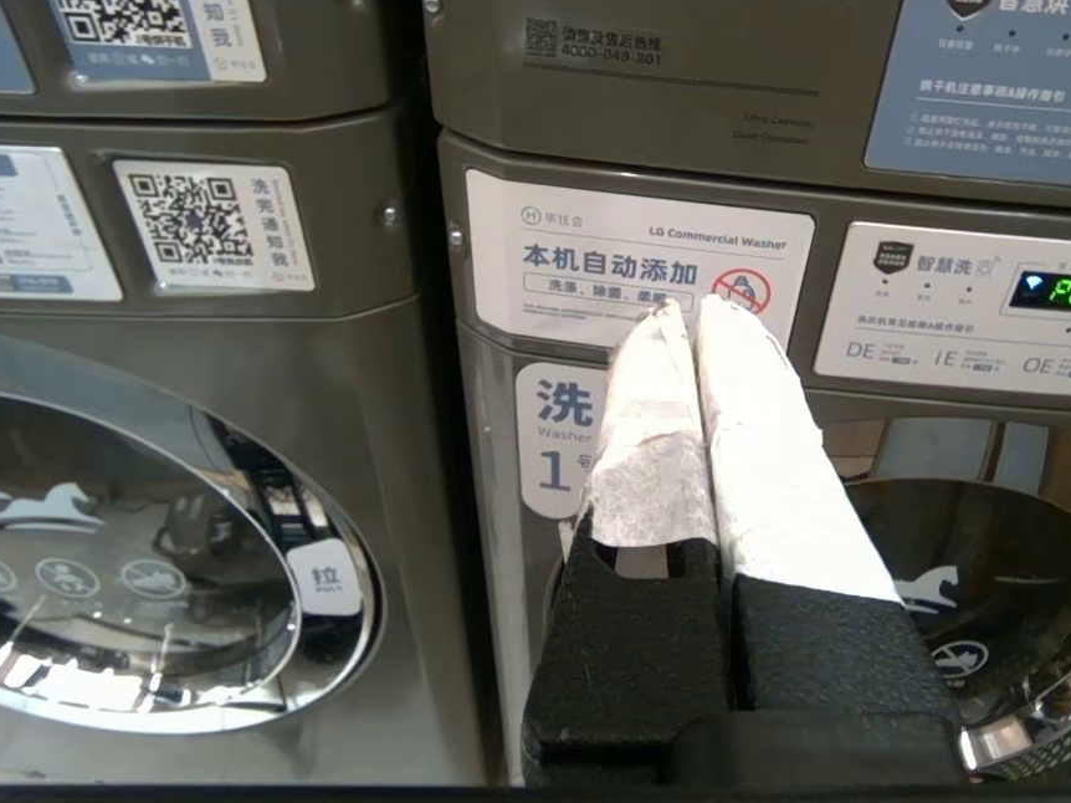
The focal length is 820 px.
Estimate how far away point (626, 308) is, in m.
0.477
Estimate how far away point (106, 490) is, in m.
0.652
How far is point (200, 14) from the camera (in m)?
0.401
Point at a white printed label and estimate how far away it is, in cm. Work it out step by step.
Pixel: (585, 254)
Endpoints: (472, 249), (797, 293)
Size in pixels = sqrt((797 - 472)^2 + (293 - 249)^2) = 328 px
True size ≈ 18.7 cm
Depth = focal length * true size / size in pixels = 820 * 18.7 / 328 = 46.8 cm
